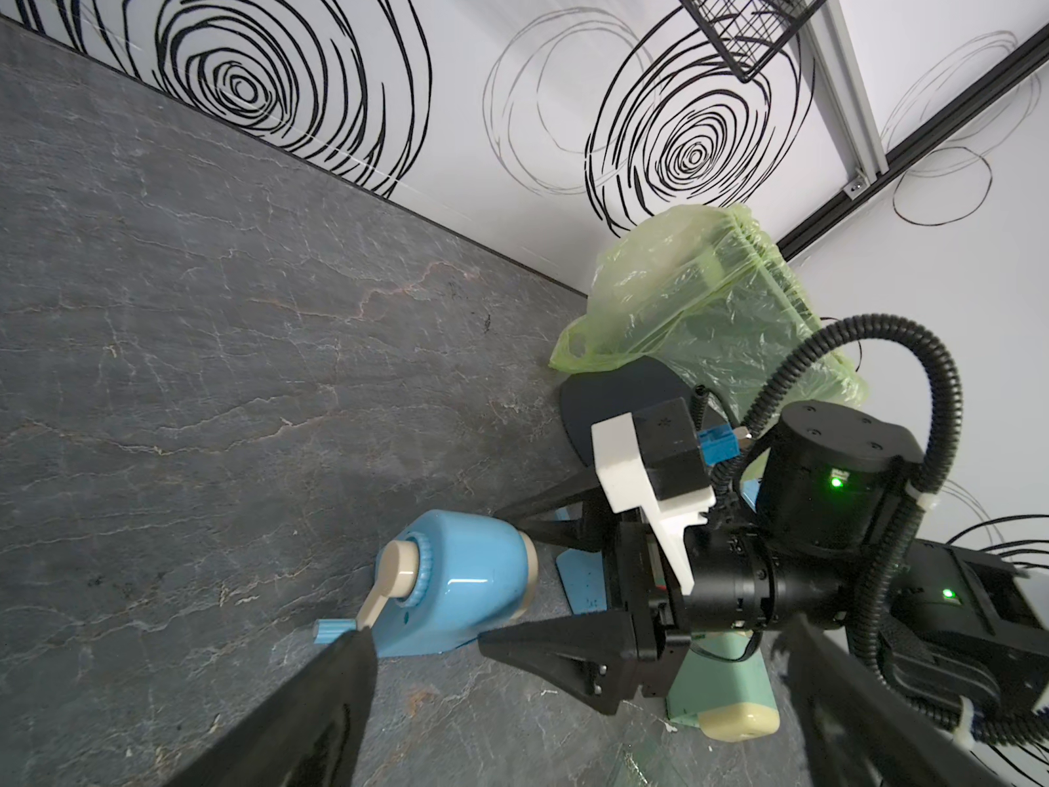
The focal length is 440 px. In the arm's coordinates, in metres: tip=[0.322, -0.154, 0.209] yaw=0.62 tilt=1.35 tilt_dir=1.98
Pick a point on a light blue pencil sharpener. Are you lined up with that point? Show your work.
Light blue pencil sharpener: pixel (456, 569)
Spot straight below the gripper: (268, 768)
Offset right in the picture ≈ 0.030 m
Offset up in the picture ≈ 0.068 m
Picture right, in the arm's axes = (cos(yaw), sin(yaw)) = (cos(0.62), sin(0.62)) = (0.814, 0.581)
Picture up, in the arm's axes = (-sin(yaw), cos(yaw)) = (-0.581, 0.814)
Move = offset right × picture right + offset up × picture up = 0.030 × (0.814, 0.581) + 0.068 × (-0.581, 0.814) = (-0.015, 0.073) m
Goal = tip + move = (0.322, -0.154) + (-0.015, 0.073) = (0.307, -0.081) m
Distance to move = √((-0.015)² + 0.073²) = 0.075 m
Lined up (within 0.02 m)? 0.075 ≥ 0.02, so no
